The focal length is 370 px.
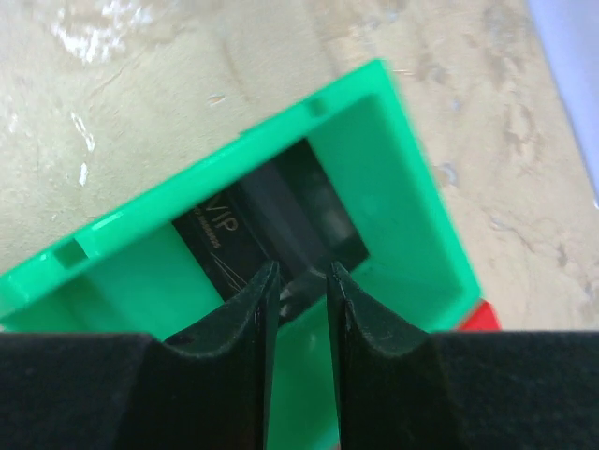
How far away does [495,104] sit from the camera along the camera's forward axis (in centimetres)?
27.6

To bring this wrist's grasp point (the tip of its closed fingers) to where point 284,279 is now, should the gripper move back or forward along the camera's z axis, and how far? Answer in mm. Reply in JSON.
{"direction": "forward", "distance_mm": 52}

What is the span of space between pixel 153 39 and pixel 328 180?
0.365 feet

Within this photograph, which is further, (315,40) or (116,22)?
(315,40)

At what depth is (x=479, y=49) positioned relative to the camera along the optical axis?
10.42 inches

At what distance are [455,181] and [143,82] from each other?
0.209 meters

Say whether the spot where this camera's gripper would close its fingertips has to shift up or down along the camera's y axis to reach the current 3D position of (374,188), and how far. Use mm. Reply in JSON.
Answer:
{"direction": "up", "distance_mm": 35}

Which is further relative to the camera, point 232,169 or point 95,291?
point 95,291

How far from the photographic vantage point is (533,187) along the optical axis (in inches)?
11.93

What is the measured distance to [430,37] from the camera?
245 mm

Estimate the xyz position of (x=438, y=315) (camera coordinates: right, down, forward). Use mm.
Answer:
(60, 39, 166)

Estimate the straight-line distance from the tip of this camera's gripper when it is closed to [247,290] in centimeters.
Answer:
4.3

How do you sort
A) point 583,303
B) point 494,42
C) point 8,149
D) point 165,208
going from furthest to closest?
point 583,303 → point 494,42 → point 8,149 → point 165,208

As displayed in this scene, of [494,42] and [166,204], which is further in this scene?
[494,42]

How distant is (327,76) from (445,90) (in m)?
0.094

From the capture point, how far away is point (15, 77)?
0.152 m

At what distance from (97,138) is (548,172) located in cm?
33.6

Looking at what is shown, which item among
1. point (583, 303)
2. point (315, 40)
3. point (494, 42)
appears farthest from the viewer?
point (583, 303)

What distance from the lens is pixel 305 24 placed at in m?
0.205

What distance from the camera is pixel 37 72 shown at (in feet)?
0.508

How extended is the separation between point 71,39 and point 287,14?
10.7 centimetres

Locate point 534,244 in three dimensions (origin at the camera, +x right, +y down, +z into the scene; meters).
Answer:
(0.195, 0.012, 0.310)

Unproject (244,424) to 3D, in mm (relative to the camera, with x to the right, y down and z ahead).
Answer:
(-12, 38, 71)

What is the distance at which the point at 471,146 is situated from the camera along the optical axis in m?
0.269

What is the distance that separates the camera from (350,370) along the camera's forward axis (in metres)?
0.076

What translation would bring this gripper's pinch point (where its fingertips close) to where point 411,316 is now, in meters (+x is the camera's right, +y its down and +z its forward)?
(0.051, 0.025, 0.025)

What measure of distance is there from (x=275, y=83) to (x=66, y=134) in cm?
10.5
